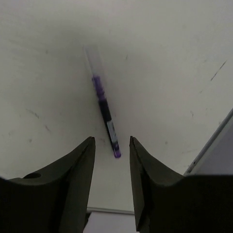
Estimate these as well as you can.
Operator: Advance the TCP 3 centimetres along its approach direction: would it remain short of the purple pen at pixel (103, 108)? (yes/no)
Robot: Yes.
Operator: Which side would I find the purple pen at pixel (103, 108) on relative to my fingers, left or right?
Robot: Left.
